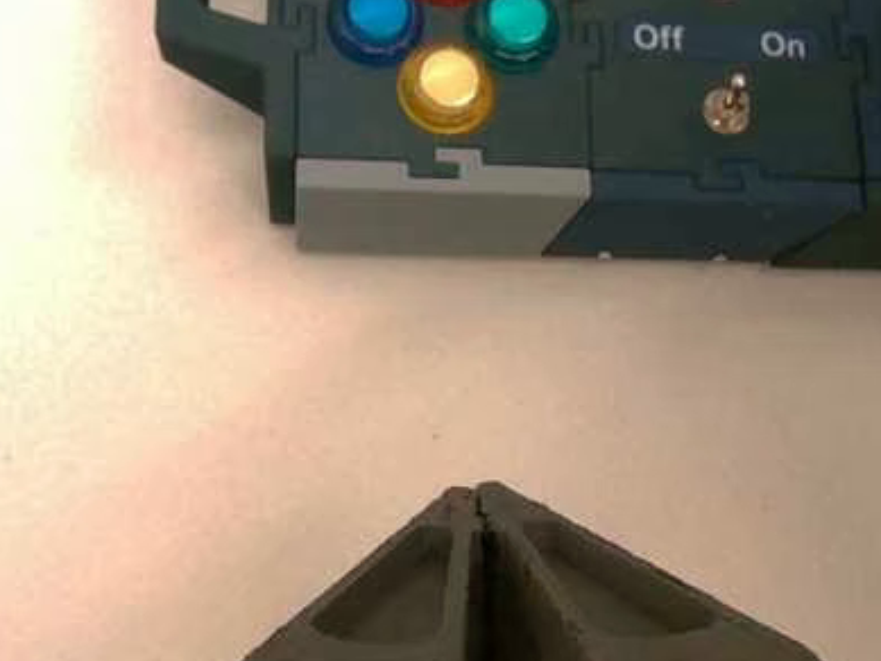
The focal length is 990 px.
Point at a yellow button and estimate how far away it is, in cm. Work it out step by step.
Pixel: (445, 73)
Endpoints: (399, 90), (492, 90)
Apparent size = 492 - 399 = 93 px
Actual size ≈ 3.1 cm
Distance = focal length * actual size / apparent size = 990 * 3.1 / 93 = 33.0 cm
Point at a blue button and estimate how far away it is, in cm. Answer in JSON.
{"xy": [370, 16], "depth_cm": 32.4}
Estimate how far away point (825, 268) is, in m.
0.409
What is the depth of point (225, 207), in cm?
40.4
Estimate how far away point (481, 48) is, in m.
0.334
